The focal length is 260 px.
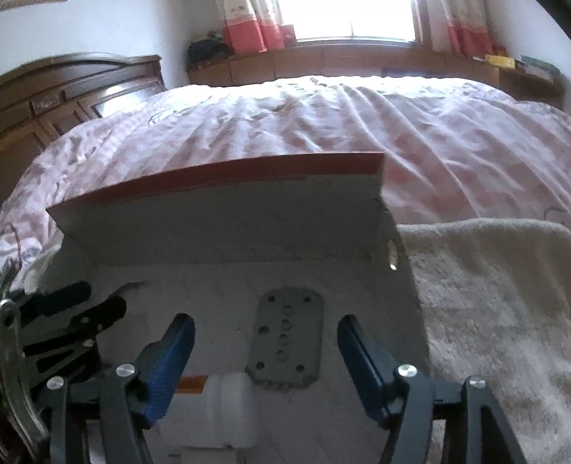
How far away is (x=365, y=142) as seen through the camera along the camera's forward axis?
0.29 meters

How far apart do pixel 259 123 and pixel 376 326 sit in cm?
33.1

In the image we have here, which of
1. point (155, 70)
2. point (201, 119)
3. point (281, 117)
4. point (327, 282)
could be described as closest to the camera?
point (327, 282)

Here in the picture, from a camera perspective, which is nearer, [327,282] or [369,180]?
[369,180]

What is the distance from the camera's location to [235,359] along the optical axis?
14.5 centimetres

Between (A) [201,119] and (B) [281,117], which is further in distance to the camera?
(A) [201,119]

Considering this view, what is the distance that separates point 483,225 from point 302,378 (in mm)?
190

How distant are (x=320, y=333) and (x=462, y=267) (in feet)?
0.40

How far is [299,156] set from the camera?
12.9 centimetres

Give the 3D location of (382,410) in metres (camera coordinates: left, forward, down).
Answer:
(-0.030, 0.059, 0.052)

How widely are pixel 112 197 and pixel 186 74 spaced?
2.35 m

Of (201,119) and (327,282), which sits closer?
(327,282)

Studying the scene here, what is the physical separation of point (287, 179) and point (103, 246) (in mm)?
185

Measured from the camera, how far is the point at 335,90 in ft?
1.43

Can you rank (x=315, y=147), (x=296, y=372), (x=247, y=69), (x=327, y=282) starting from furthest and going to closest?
1. (x=247, y=69)
2. (x=315, y=147)
3. (x=327, y=282)
4. (x=296, y=372)

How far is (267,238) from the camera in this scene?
0.584 feet

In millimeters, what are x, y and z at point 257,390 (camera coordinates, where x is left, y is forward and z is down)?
(14, 129, 91)

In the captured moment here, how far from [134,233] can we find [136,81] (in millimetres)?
1685

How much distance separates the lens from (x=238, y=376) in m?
0.11

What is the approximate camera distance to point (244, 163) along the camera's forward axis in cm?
13.5

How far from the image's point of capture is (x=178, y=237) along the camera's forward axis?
0.603ft

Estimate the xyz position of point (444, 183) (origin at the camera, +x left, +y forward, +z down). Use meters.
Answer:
(-0.163, 0.226, -0.052)

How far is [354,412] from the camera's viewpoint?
0.11 metres
